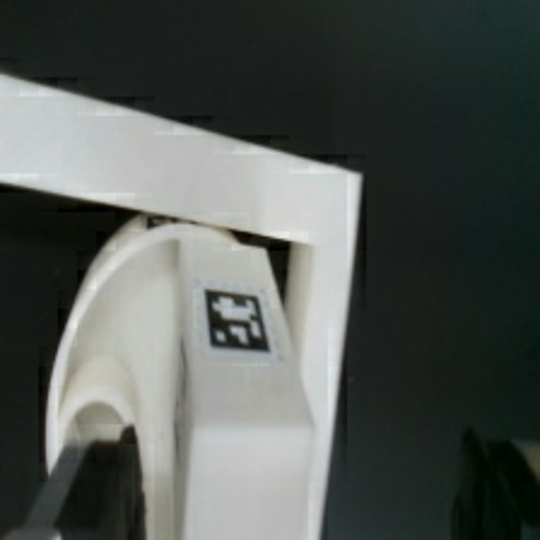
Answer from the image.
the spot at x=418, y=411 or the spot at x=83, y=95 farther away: spot at x=418, y=411
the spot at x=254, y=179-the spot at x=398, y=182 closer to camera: spot at x=254, y=179
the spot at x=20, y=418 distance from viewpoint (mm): 173
